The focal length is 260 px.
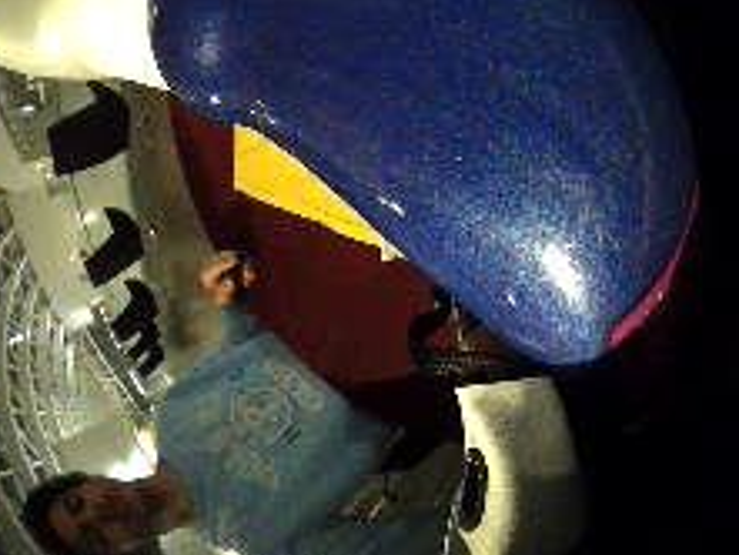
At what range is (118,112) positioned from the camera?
1.072 m

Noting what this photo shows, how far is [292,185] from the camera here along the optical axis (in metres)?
0.266

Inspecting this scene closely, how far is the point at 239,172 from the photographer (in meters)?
0.303

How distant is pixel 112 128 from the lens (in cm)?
106.8
